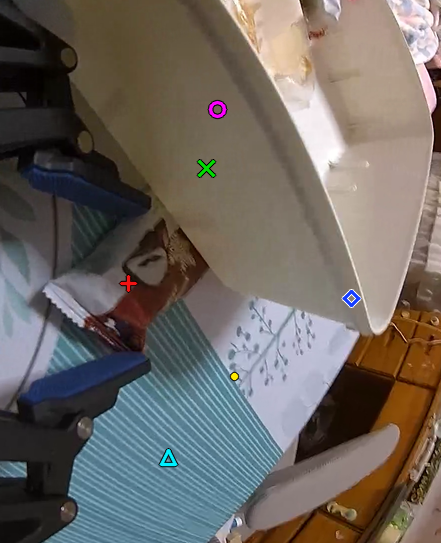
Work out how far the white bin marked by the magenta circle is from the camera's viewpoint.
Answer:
7.1 centimeters
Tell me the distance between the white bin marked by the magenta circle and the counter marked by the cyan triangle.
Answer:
17.5 centimeters
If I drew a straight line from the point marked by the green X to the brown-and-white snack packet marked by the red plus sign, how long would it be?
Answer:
5.2 centimeters
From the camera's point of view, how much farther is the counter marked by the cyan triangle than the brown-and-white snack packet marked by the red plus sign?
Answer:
4.0 centimeters
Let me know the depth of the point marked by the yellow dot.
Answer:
18.3 centimeters
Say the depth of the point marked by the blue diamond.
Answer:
9.6 centimeters
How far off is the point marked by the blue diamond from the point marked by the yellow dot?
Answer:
11.0 centimeters
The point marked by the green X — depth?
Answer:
9.4 centimeters
